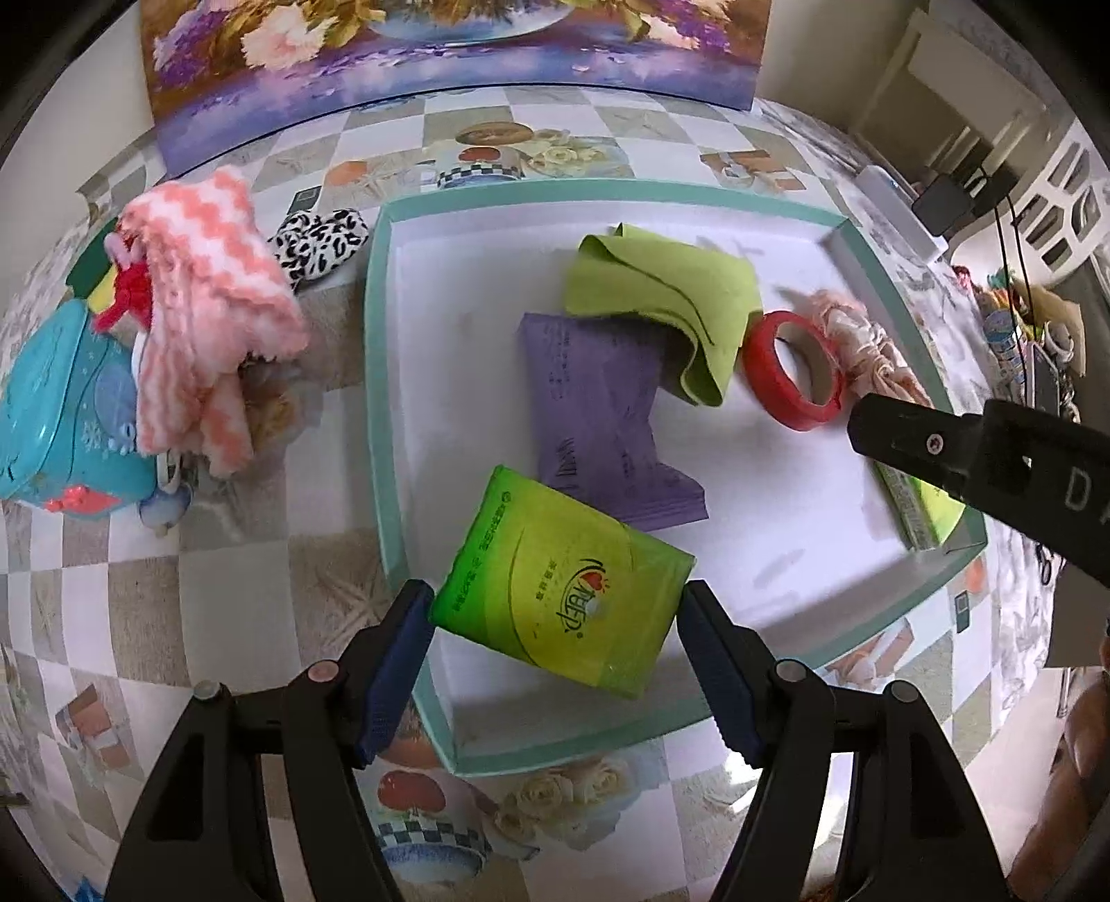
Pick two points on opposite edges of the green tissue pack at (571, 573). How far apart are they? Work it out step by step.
Physical size: about 4.4 cm
Opposite edges: (531, 663), (599, 512)
Size in pixels = sqrt((599 - 531)^2 + (663 - 512)^2) = 166 px
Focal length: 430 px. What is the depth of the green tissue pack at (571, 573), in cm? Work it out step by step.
Depth = focal length * physical size / size in pixels = 430 * 4.4 / 166 = 11.4 cm
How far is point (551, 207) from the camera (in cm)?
18.4
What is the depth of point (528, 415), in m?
0.165
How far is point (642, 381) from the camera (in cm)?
15.0
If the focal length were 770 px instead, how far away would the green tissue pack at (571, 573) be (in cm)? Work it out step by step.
Depth = focal length * physical size / size in pixels = 770 * 4.4 / 166 = 20.4 cm
